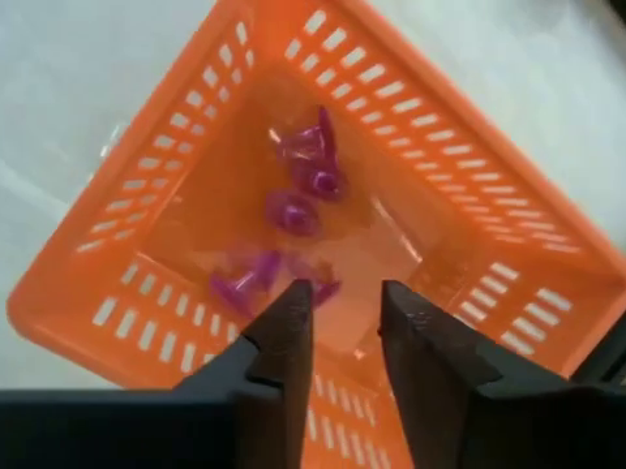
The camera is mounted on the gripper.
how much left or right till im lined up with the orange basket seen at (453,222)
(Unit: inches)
right 1.9

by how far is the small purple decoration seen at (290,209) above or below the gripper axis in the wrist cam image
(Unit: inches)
up 0.3

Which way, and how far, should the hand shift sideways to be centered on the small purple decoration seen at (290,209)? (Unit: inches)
left 0.8

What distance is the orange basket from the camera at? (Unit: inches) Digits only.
7.0

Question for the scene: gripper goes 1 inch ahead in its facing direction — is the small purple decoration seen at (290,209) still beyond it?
yep

